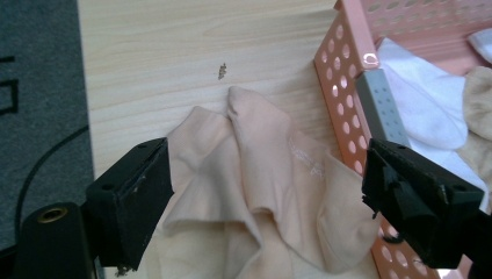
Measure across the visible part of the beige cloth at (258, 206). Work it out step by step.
Real span ~ 11.2 cm
Edge pixels: (223, 255), (309, 138)
Apparent span = sqrt((309 - 223)**2 + (255 - 138)**2) = 145 px
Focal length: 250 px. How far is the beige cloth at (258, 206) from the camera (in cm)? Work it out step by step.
Depth = focal length * real span / apparent span = 250 * 11.2 / 145 = 19.3 cm
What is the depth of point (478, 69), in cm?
22.5
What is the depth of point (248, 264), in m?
0.18
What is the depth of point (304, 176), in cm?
20.0
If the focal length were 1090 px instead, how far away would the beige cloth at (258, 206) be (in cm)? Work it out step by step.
Depth = focal length * real span / apparent span = 1090 * 11.2 / 145 = 84.2 cm
